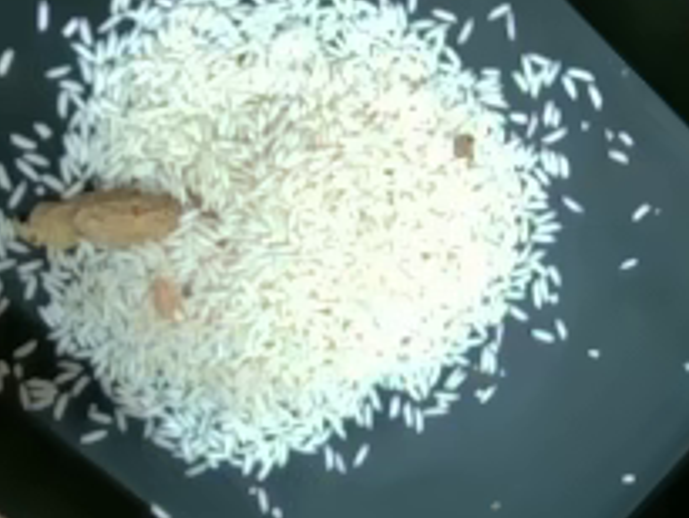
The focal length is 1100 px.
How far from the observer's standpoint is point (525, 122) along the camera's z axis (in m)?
0.277

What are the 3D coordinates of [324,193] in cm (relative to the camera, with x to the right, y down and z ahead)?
(-0.5, -1.5, 26.5)

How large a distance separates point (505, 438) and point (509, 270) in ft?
0.149

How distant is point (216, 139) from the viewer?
0.262 m

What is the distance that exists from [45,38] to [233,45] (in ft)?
0.143

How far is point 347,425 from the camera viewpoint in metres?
0.281

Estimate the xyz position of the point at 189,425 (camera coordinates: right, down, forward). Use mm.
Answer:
(-39, 42, 275)

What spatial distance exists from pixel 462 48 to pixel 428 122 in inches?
0.79

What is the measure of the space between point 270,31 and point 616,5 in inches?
3.23

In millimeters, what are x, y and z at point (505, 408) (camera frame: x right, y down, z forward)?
(43, 40, 287)

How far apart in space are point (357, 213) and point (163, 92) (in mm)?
54

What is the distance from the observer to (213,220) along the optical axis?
263 millimetres

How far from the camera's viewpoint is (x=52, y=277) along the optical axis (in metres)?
0.266

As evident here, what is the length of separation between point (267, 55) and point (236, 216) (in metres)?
0.039

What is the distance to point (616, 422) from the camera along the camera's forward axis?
292 millimetres

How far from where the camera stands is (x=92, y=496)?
0.271 m

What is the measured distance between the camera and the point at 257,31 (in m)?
0.264

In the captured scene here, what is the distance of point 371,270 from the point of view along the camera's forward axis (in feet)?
0.892

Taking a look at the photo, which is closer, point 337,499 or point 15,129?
point 15,129
